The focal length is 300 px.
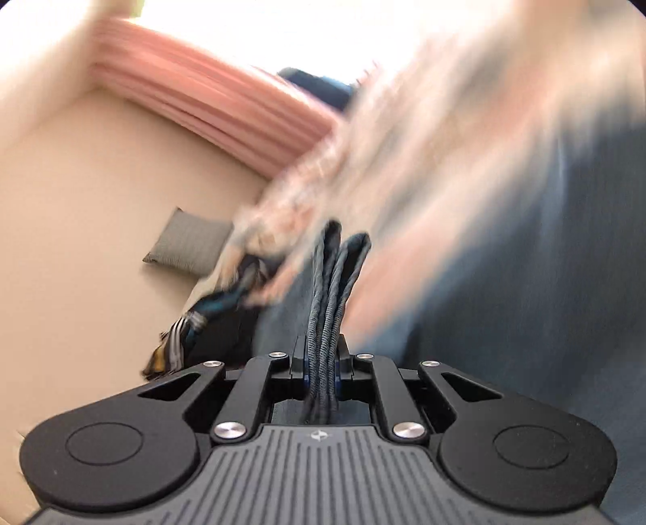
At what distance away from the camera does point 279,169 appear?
2101 mm

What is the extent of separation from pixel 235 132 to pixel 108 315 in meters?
1.485

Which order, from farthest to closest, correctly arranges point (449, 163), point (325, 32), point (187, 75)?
1. point (325, 32)
2. point (187, 75)
3. point (449, 163)

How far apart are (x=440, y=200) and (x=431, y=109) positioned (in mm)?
252

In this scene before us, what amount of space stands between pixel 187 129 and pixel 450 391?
2498 mm

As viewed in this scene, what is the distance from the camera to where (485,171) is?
0.245 m

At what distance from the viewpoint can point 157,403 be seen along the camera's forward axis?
6.2cm

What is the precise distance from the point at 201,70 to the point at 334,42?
3.914ft

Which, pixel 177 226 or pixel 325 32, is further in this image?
pixel 325 32

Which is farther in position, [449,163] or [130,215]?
[130,215]

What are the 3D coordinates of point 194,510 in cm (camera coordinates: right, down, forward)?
(-2.1, 3.8, 3.4)

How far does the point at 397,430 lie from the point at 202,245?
1405 millimetres

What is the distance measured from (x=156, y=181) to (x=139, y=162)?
0.231m

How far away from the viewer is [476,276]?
191mm

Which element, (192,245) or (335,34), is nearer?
(192,245)

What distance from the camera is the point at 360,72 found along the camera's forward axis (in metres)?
2.011

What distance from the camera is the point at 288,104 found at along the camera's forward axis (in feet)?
5.554

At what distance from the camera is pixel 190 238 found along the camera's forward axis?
131.2 cm

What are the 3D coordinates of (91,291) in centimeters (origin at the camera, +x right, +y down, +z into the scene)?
(-105.8, 6.3, 105.7)

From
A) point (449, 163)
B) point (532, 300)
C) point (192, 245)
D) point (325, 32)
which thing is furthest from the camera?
point (325, 32)

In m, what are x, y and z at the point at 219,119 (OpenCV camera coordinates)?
(-0.768, -1.140, 1.871)

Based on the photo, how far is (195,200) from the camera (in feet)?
5.539

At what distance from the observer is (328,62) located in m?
2.009
